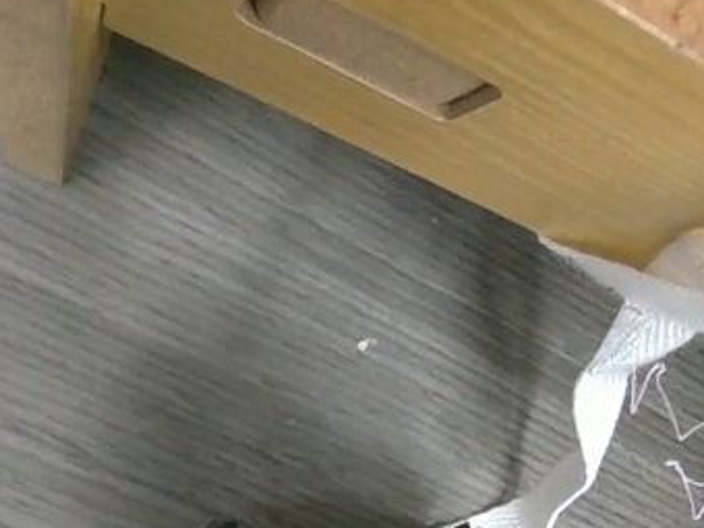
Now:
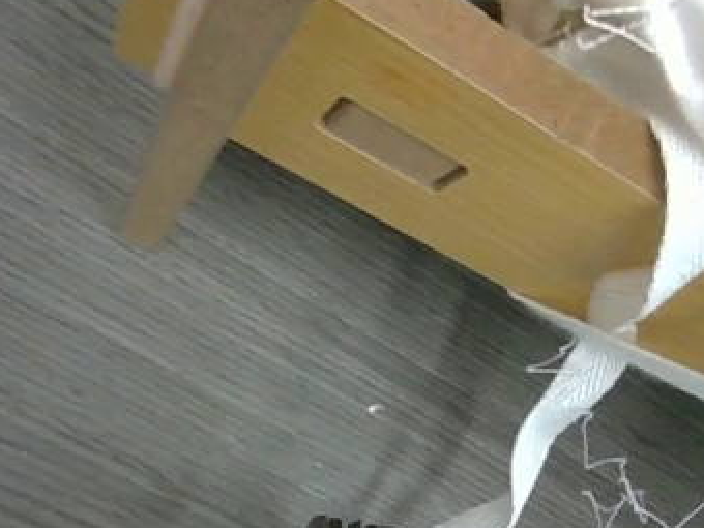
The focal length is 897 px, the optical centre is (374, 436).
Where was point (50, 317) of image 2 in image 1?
out of view
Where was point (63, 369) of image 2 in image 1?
out of view
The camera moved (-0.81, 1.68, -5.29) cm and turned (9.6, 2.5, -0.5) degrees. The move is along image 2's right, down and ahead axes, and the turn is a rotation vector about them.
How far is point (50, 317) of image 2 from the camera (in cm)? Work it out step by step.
Same point in image 1: out of view, so can't triangulate
Depth by eye ≈ 18.3 cm
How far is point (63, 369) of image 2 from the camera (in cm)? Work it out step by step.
Same point in image 1: out of view, so can't triangulate
Depth by eye ≈ 18.4 cm
